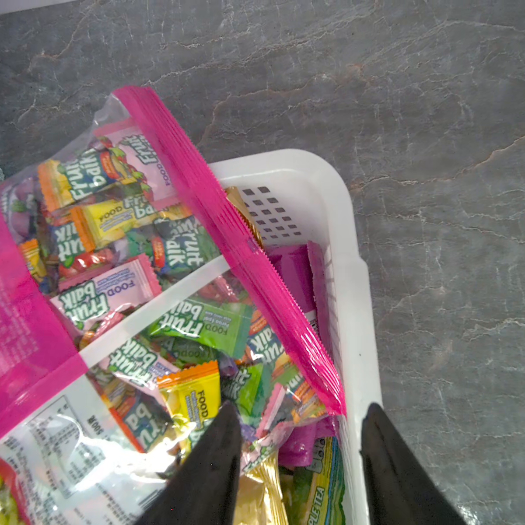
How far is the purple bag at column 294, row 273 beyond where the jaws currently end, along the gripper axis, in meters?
0.102
